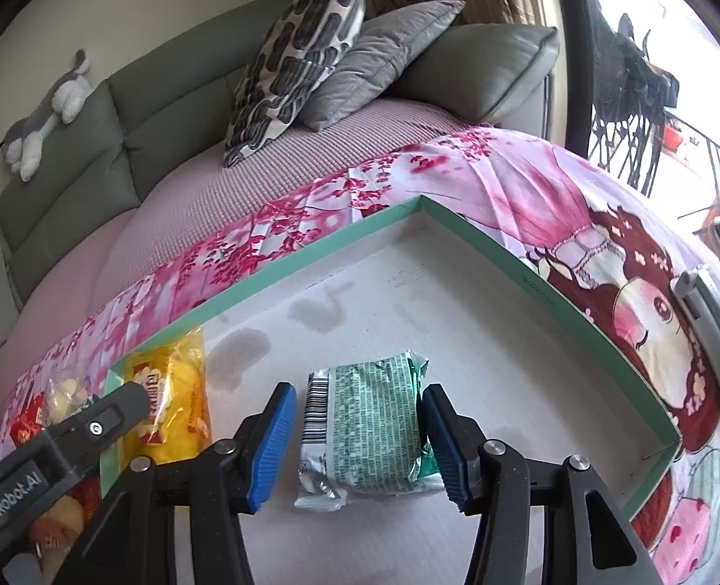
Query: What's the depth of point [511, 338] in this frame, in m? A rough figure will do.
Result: 0.15 m
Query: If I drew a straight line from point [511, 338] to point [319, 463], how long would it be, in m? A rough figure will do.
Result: 0.12 m
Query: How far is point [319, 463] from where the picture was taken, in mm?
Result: 102 mm
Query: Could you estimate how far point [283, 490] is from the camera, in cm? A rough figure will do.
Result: 12 cm
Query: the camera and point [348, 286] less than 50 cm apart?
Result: yes
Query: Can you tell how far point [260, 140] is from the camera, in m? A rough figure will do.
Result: 0.43 m
